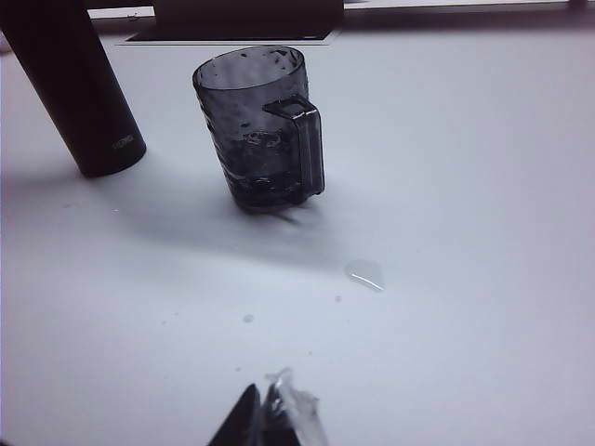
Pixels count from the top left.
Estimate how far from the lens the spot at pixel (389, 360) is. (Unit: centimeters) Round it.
approximately 21 cm
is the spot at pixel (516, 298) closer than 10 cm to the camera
no
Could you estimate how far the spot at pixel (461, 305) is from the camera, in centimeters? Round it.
approximately 23 cm
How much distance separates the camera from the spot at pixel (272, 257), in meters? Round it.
approximately 0.28 m
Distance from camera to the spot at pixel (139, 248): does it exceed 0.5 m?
no
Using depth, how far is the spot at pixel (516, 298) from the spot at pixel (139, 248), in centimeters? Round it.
approximately 25 cm
